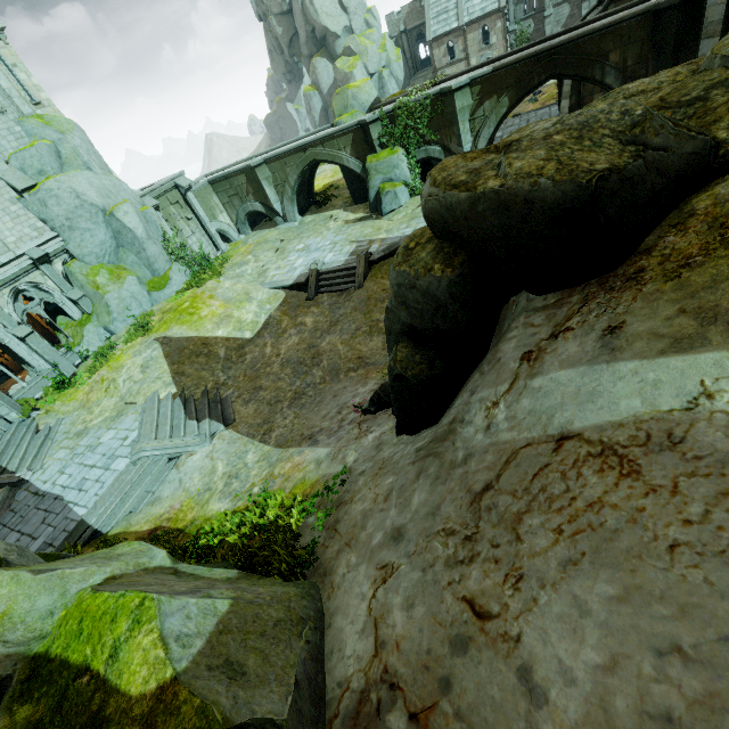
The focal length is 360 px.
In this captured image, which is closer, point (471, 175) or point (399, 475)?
point (471, 175)

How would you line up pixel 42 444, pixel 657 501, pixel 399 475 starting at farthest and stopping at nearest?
pixel 42 444, pixel 399 475, pixel 657 501

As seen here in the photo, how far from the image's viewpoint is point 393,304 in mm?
5957

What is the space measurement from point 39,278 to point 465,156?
76.8 ft

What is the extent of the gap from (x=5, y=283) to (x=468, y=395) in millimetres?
23452

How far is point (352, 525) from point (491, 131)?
22717 millimetres

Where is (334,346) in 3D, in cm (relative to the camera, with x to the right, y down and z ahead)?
(-133, -78, 1602)

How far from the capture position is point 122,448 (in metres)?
14.0

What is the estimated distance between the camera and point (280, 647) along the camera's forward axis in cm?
378

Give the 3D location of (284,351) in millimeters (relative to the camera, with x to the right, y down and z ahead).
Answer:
(-3756, -613, 17047)

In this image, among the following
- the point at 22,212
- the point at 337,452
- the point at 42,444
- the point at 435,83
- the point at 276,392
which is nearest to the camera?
the point at 337,452

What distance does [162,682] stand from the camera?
2998 millimetres

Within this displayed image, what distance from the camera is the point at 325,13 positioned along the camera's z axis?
44719 millimetres

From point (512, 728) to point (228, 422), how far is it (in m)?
13.5

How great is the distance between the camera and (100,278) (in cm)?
2061

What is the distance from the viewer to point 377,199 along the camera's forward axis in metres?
23.0

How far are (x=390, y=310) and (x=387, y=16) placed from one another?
5952cm

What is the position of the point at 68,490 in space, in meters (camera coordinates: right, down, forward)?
(-10.72, 4.56, 13.22)

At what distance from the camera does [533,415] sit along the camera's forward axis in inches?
147

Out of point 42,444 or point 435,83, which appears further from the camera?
point 435,83

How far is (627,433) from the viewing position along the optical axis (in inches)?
114

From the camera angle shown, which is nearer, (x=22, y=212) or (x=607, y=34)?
(x=607, y=34)

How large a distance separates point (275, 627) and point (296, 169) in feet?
90.4
